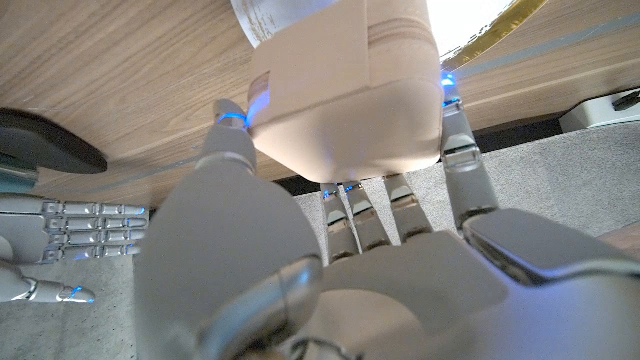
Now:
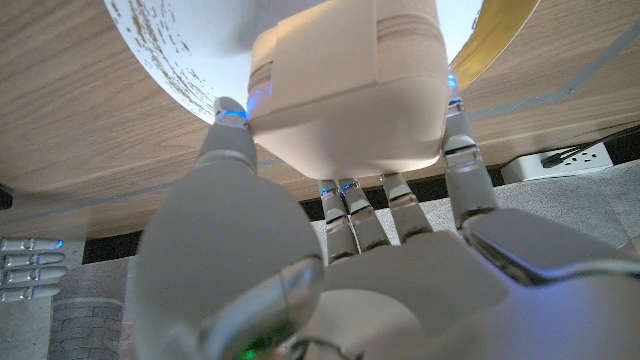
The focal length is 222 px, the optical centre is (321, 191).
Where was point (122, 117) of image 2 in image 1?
[201, 74]
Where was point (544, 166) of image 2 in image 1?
[616, 109]
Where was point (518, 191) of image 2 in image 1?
[581, 139]
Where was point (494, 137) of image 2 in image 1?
[557, 76]
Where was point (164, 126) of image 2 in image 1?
[233, 82]
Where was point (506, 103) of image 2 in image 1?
[579, 29]
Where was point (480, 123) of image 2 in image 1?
[544, 58]
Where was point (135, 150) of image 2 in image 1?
[205, 110]
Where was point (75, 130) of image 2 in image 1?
[162, 90]
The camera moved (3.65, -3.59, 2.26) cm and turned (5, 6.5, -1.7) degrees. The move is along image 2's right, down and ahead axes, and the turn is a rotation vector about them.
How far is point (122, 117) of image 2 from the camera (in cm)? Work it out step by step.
Same point in image 1: (201, 74)
Lens distortion: small, but non-square pixels can throw off triangulation
Depth ≈ 21.5 cm
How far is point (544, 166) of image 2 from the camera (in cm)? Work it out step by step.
Same point in image 1: (616, 109)
Lens distortion: small, but non-square pixels can throw off triangulation
Depth ≈ 42.1 cm
